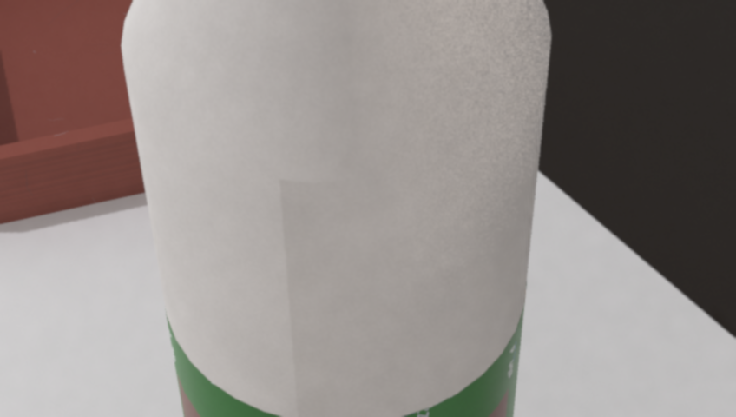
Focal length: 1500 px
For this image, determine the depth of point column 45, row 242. ~58.2 centimetres.
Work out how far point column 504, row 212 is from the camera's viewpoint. ~30.8 centimetres.
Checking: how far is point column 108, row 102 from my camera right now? ~63.2 centimetres.
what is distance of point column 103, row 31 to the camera ~66.4 centimetres.
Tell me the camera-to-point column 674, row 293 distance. ~56.1 centimetres.
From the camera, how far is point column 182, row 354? ~35.1 centimetres.
